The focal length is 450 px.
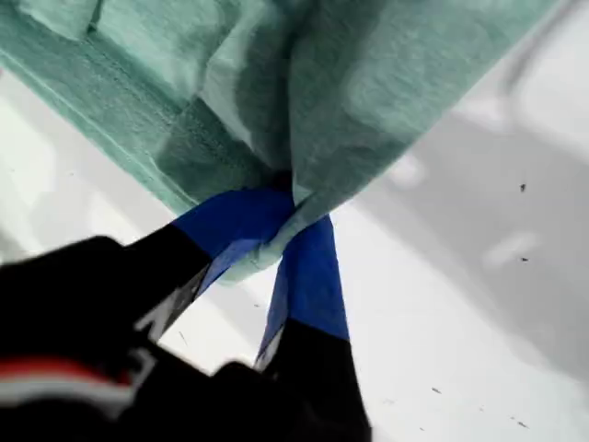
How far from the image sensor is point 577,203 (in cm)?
13.2

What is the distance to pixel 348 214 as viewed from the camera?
175 millimetres

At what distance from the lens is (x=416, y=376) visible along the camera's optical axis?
8.40 inches

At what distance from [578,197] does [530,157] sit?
0.059 ft

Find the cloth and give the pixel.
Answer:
[386,83]

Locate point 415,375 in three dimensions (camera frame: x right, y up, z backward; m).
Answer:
(0.058, -0.073, -0.214)

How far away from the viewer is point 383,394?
23.5cm

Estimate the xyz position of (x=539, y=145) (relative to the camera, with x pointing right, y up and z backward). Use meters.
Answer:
(0.070, 0.021, -0.128)

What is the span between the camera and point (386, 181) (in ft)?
0.518

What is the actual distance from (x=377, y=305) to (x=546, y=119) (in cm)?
10.3

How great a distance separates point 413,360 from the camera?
208mm

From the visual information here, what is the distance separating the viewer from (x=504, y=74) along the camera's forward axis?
0.398 feet

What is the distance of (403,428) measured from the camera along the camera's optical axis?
245 millimetres
